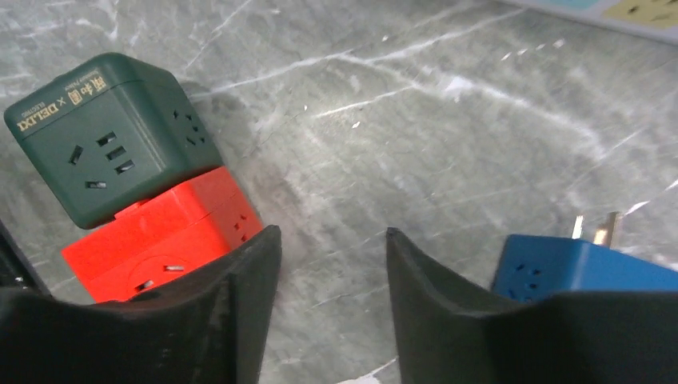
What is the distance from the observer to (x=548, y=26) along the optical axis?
0.19m

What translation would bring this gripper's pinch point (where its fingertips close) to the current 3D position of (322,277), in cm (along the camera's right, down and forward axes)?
(-0.7, 3.1, 5.0)

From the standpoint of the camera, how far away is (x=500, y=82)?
0.626ft

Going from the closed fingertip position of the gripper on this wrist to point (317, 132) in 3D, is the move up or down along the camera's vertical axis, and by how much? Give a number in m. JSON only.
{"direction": "up", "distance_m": 0.051}

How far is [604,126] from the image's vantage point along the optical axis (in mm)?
191

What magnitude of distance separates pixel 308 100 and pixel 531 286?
5.78 inches

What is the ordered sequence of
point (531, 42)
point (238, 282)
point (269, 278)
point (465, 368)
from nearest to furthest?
point (465, 368), point (238, 282), point (269, 278), point (531, 42)

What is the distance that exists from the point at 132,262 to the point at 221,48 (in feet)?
0.40

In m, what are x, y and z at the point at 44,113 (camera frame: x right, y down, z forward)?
(-0.119, -0.030, 0.135)

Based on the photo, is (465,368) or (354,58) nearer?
(465,368)

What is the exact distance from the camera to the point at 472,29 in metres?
0.19

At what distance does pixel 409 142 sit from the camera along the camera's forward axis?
0.636 feet

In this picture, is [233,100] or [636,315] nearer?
[636,315]

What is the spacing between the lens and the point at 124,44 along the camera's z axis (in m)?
0.20

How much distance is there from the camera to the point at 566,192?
0.634 feet

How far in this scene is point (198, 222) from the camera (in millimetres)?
135

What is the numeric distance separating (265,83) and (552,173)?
0.17m

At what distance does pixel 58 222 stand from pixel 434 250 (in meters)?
0.22

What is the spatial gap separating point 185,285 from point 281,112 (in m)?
0.13

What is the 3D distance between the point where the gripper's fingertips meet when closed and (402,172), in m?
0.07

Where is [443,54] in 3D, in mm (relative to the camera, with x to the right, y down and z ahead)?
(54, -75, 191)

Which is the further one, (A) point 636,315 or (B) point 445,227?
(B) point 445,227

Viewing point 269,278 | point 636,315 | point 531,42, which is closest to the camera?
point 636,315

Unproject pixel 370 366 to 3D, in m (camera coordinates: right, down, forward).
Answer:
(0.015, 0.103, 0.202)

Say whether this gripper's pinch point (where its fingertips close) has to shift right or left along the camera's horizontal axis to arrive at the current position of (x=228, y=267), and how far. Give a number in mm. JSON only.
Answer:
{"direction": "left", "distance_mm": 26}

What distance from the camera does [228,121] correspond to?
0.20m

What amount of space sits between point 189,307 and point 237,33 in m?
0.17
